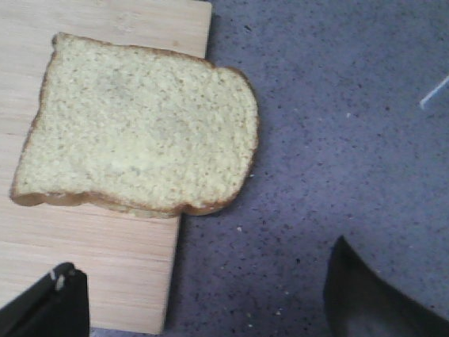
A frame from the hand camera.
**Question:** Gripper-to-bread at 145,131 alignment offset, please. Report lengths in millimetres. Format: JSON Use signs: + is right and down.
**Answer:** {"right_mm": -37, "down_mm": -14}

